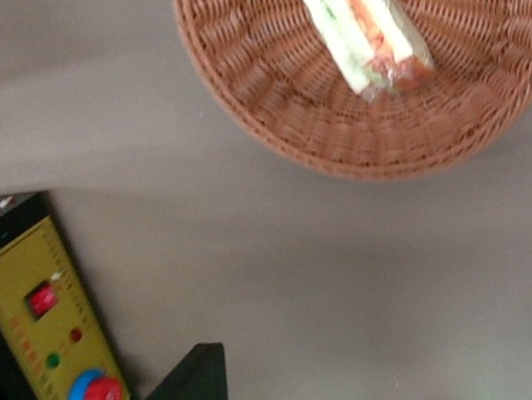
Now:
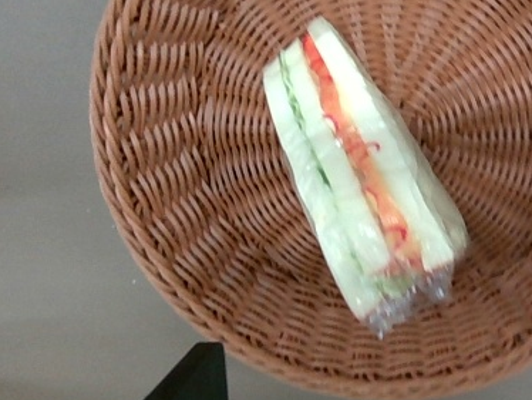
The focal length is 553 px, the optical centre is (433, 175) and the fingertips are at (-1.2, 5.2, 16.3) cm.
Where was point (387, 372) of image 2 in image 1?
[382, 161]
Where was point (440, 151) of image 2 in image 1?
[411, 3]
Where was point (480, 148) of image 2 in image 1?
out of view
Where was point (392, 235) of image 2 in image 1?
[374, 42]
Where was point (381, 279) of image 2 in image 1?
[369, 69]
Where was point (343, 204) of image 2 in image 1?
[343, 27]
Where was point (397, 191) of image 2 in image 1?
[377, 15]
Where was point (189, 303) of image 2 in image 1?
[245, 116]
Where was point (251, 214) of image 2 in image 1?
[281, 57]
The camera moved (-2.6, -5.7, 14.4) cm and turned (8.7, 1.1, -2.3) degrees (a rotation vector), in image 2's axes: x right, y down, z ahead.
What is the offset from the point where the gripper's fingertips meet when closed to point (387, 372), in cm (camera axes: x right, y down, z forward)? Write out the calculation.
In image 1: (382, 161)
Lens distortion: small
With the camera's turn undone = (382, 161) rotated by (-8.7, -1.1, 2.3) degrees = (370, 243)
Parallax in y = 243 − 372 = -129 px
Pixels from centre = 243 − 175 = 68 px
Depth = (focal length × move down − pixels from centre × move ahead) / parallax = (553 × (-5.7) − 68 × 14.4) / (-129) = (-3152.1 − 979.2) / (-129) = -4131.3 / (-129) = 32.0 cm
Right of the camera = (x − centre x) × depth / focal length = (387 − 433) × 32.0 / 553 = -2.7 cm
Down from the camera = (y − centre y) × depth / focal length = (372 − 175) × 32.0 / 553 = 11.4 cm
Offset = (right, down, depth) − fingertips = (-2.7, 11.4, 32.0) − (-1.2, 5.2, 16.3) = (-1.5, 6.2, 15.7) cm
Between the fingers? no
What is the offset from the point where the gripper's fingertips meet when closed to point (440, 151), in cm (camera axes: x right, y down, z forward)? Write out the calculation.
In image 1: (411, 3)
Lens distortion: small
With the camera's turn undone = (411, 3) rotated by (-8.7, -1.1, 2.3) degrees = (406, 91)
Parallax in y = 91 − 151 = -60 px
Pixels from centre = 91 − 175 = -84 px
Depth = (focal length × move down − pixels from centre × move ahead) / parallax = (553 × (-5.7) − (-84) × 14.4) / (-60) = (-3152.1 − (-1209.6)) / (-60) = -1942.5 / (-60) = 32.4 cm
Right of the camera = (x − centre x) × depth / focal length = (440 − 433) × 32.4 / 553 = 0.4 cm
Down from the camera = (y − centre y) × depth / focal length = (151 − 175) × 32.4 / 553 = -1.4 cm
Offset = (right, down, depth) − fingertips = (0.4, -1.4, 32.4) − (-1.2, 5.2, 16.3) = (1.6, -6.6, 16.1) cm
Between the fingers? no
